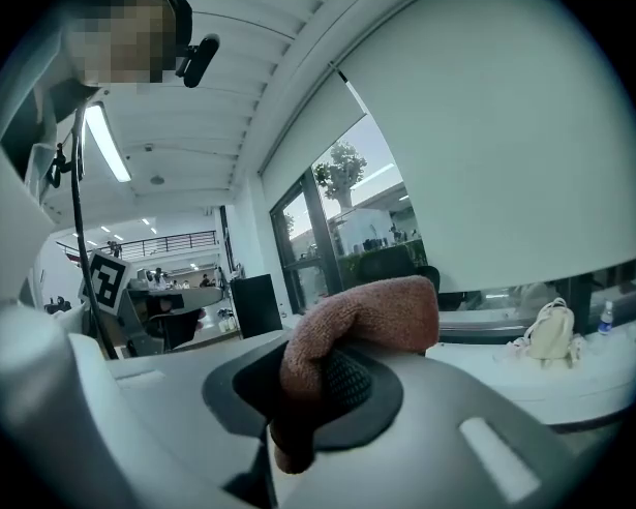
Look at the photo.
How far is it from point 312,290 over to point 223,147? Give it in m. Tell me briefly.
About 2.39 m apart.
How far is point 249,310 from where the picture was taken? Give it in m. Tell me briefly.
About 1.32 m from the camera.
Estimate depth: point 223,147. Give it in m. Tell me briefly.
Roughly 1.77 m.
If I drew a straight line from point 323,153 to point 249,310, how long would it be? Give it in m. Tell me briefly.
roughly 1.54 m
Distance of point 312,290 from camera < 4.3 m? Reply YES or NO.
YES
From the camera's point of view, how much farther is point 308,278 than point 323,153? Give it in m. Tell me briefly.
Estimated 0.78 m.
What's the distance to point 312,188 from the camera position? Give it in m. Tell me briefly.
Looks like 1.43 m.
